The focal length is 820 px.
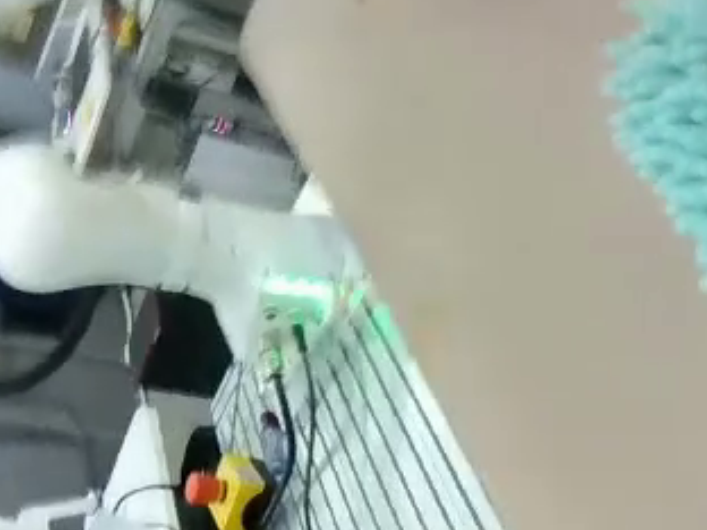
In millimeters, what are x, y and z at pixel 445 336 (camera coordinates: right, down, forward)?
(58, 44, 512)

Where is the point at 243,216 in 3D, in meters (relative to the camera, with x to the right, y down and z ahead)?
(-0.120, -0.054, 0.894)

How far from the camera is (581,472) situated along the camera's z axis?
1.277ft

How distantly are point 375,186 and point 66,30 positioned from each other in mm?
2690

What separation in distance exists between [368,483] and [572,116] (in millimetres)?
474

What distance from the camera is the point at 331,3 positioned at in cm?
77.1

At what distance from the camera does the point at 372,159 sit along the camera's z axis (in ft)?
2.08

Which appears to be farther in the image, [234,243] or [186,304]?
[186,304]

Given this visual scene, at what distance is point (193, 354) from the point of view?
7.914 feet

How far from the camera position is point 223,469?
978 mm

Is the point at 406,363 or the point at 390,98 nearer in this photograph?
the point at 390,98

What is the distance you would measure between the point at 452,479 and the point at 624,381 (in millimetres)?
341

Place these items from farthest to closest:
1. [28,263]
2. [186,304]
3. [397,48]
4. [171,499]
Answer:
[186,304]
[171,499]
[28,263]
[397,48]

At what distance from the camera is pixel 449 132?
1.819ft

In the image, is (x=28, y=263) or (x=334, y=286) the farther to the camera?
(x=334, y=286)

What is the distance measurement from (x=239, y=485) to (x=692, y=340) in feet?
2.31

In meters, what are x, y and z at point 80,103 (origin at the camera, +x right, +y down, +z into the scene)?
(-0.856, -0.529, 2.475)

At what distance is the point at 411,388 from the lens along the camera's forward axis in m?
0.77

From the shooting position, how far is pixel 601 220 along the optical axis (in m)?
0.42

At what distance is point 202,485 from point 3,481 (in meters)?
3.72

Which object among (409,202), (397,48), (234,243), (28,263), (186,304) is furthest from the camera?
(186,304)

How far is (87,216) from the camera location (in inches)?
30.80
